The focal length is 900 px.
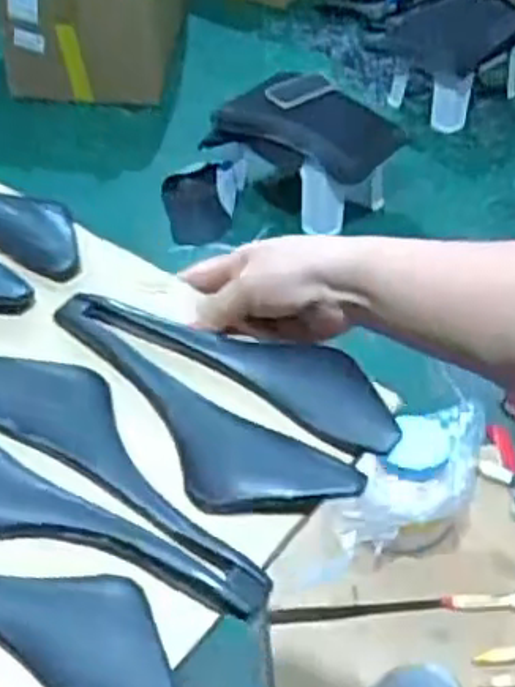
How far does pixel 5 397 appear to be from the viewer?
0.517m

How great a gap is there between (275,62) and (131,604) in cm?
262.8

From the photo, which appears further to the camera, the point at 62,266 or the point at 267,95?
the point at 267,95

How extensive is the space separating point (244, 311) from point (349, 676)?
2.200ft

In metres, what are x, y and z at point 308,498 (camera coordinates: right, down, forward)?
(0.027, 0.080, 0.468)

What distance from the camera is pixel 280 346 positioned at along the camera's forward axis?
0.551 meters

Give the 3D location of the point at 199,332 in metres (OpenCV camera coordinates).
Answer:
(-0.035, -0.007, 0.553)

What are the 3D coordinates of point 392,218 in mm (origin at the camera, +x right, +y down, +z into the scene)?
(339, -313, 2228)

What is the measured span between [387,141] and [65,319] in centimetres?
171.8

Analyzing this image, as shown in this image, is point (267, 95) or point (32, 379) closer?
point (32, 379)

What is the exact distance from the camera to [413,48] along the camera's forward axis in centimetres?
258.8

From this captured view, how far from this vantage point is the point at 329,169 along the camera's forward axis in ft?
6.757

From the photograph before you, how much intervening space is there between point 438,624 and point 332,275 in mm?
721

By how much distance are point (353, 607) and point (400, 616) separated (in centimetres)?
6.0

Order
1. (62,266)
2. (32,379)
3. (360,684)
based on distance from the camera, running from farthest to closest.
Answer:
(360,684) > (62,266) > (32,379)

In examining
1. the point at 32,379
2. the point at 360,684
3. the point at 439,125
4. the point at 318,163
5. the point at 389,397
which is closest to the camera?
the point at 32,379

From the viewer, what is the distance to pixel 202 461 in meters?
0.503

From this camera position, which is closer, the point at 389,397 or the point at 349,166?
the point at 389,397

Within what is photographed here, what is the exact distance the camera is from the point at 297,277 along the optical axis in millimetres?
524

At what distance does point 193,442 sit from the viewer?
1.685 feet

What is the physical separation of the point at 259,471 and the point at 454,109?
6.907 ft

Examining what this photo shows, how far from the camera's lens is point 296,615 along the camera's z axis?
1.132m

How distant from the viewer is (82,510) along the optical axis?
46.9cm
